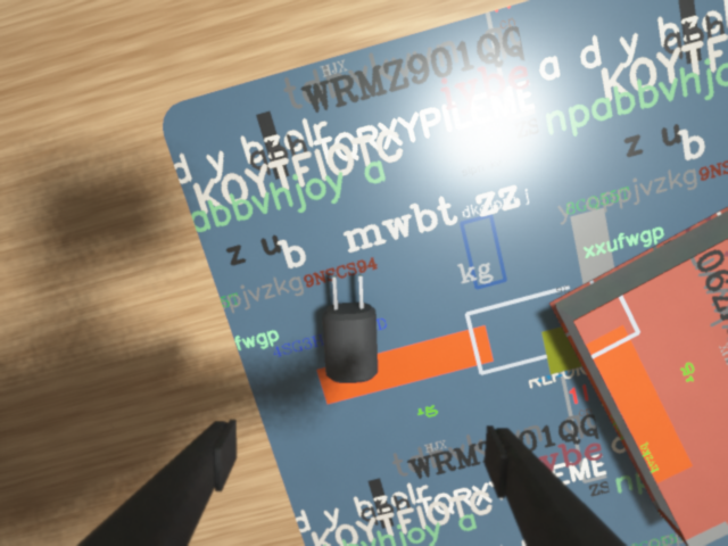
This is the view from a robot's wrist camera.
Please verify whether the lens is less than 200 millimetres from pixel <621, 226>. Format: JSON
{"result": false}
How much more distant from the viewpoint is pixel <58, 428> than pixel <685, 6>? Report lengths in mm. Format: JSON
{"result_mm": 42}
If I drew a straight line from the plug at <350, 339> to pixel <58, 428>, how long would it be? Report lengths in mm. Format: JSON
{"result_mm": 172}
